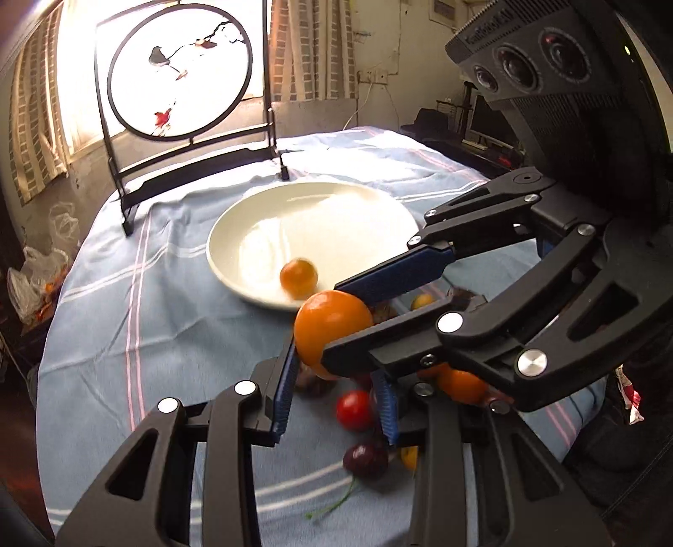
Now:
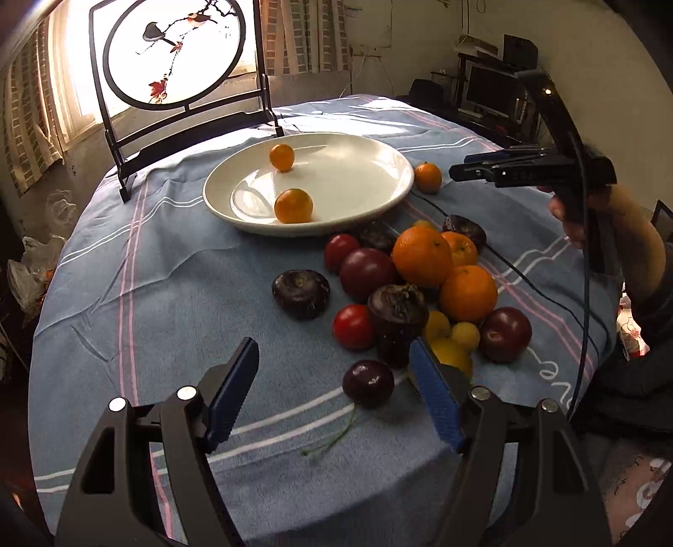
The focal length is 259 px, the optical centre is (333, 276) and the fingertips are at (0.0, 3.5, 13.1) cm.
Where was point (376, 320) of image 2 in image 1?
[376, 406]
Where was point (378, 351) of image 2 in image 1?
[375, 432]
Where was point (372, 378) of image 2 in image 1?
[370, 461]
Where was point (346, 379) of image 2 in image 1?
[346, 458]
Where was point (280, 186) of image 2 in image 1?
[284, 244]
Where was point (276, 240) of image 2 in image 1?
[281, 314]
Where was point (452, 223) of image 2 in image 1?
[454, 298]
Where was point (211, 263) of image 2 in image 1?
[217, 330]
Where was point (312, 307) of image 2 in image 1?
[317, 389]
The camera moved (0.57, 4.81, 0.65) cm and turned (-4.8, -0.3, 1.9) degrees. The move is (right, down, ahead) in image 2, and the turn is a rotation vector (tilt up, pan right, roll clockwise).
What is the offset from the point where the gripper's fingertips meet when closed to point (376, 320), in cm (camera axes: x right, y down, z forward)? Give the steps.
In image 1: (376, 406)
Lens distortion: too large to triangulate
Depth by eye ≈ 14.1 cm
Right of the camera = (x - centre x) × depth / focal length = (376 - 333) × 14.1 / 259 = 2.3 cm
Down from the camera = (y - centre y) × depth / focal length = (320 - 276) × 14.1 / 259 = 2.4 cm
From the fingertips = (right, down, depth) - fingertips = (2.3, 2.4, 14.1) - (0.0, 3.5, 13.1) = (2.3, -1.1, 1.0) cm
Between the fingers? maybe
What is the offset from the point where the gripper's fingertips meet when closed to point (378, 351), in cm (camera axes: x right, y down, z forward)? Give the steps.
In image 1: (375, 432)
Lens distortion: too large to triangulate
Depth by eye ≈ 15.6 cm
Right of the camera ≈ 2.8 cm
Down from the camera ≈ 4.7 cm
From the fingertips = (right, down, depth) - fingertips = (2.8, 4.7, 15.6) - (0.0, 3.5, 13.1) = (2.8, 1.2, 2.5) cm
Between the fingers? no
